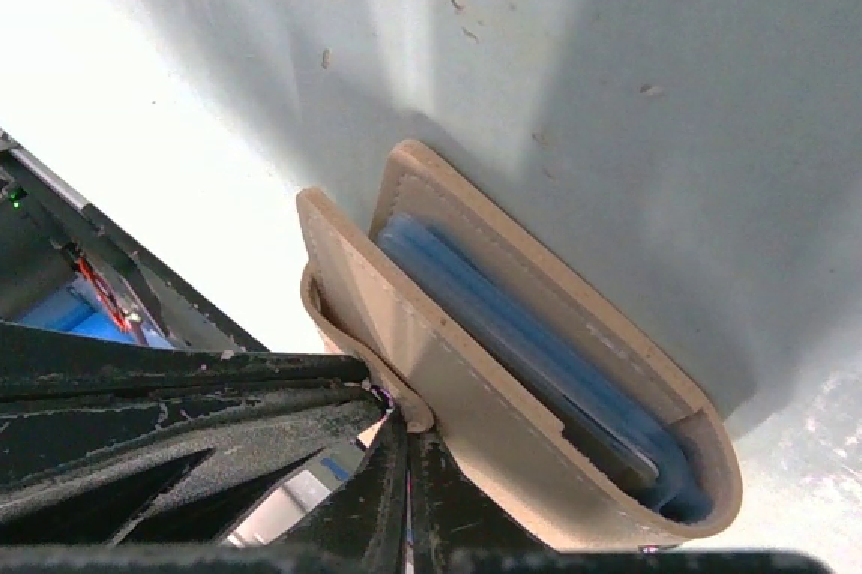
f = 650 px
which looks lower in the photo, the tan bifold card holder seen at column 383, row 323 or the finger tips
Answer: The finger tips
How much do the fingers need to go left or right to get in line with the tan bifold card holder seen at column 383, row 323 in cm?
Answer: Left: 0.5 cm
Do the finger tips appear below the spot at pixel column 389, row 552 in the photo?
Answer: No
